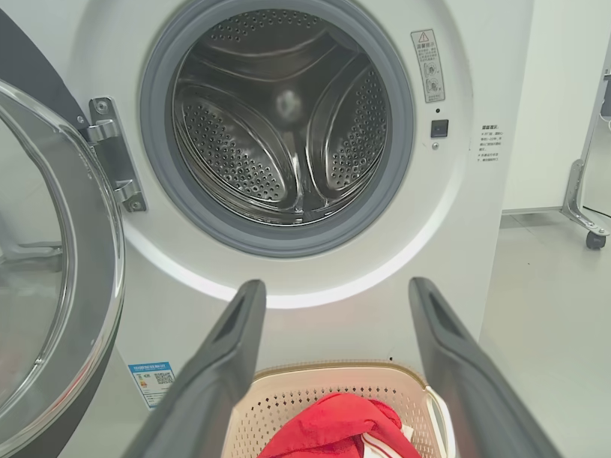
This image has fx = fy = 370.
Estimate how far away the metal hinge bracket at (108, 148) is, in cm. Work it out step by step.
Real size: about 13.4 cm
Edges: (93, 98), (129, 211)
Apparent size = sqrt((129 - 93)^2 + (211 - 98)^2) = 119 px
Depth = focal length * real size / apparent size = 370 * 13.4 / 119 = 41.7 cm
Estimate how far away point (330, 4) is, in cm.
36.7
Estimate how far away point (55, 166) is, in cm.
28.7
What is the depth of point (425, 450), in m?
0.472
